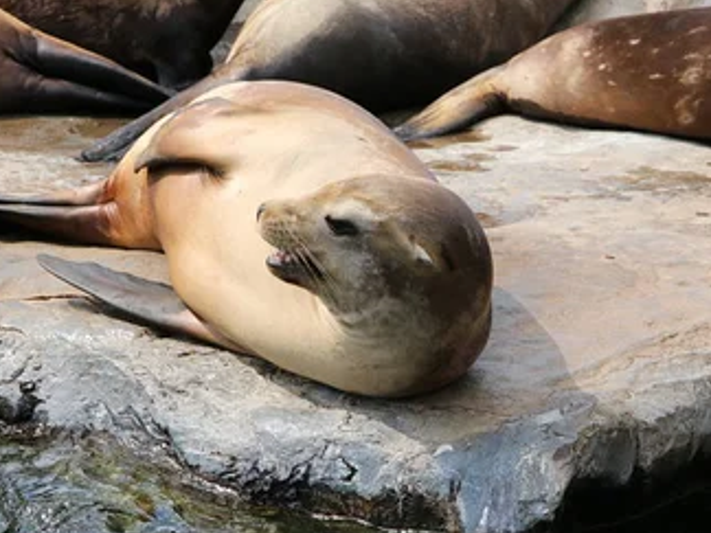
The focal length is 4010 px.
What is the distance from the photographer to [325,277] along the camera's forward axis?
25.8 feet

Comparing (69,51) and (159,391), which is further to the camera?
(69,51)

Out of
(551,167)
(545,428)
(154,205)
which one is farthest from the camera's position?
(551,167)

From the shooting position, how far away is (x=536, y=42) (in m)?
14.7

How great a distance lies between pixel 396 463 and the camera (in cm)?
788

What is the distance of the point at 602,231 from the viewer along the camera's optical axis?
32.8ft

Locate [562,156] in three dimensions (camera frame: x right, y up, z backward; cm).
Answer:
(63, 33, -1217)

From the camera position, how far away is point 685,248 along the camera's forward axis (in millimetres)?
9744

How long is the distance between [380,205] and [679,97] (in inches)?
191

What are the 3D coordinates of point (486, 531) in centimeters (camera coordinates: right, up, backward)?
(25, -51, -763)

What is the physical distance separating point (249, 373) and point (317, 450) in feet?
1.91

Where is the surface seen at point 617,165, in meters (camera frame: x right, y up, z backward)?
(0.77, 0.30, -11.84)

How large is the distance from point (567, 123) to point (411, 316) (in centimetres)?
542

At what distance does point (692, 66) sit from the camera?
41.0ft

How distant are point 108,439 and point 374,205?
1.11m

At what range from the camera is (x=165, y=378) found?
28.1 feet

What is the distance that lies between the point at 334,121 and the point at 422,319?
5.18ft

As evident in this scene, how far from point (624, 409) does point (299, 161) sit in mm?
1180

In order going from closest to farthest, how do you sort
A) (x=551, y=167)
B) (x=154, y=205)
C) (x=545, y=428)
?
(x=545, y=428)
(x=154, y=205)
(x=551, y=167)

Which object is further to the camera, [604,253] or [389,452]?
[604,253]

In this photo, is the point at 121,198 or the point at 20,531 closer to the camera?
the point at 20,531

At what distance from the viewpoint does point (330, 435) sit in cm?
803

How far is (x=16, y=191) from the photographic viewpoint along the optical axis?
436 inches
